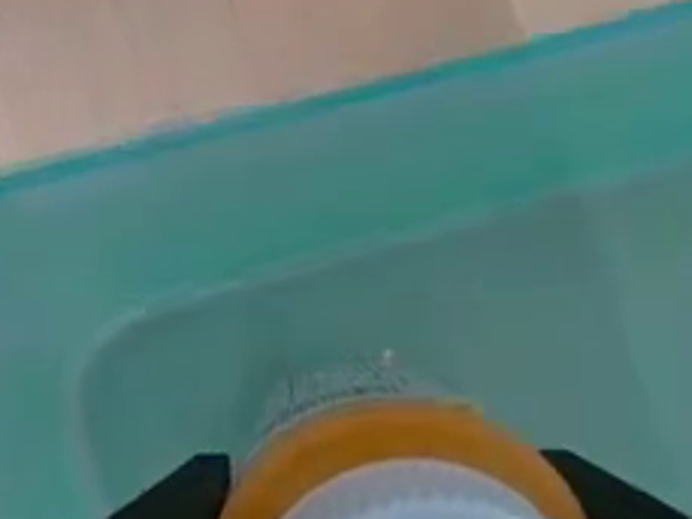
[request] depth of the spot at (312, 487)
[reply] 7.7cm
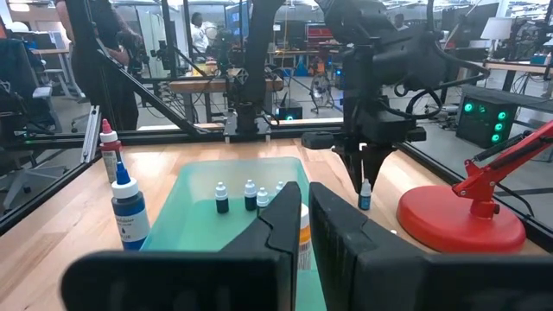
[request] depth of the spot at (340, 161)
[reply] 61.9cm
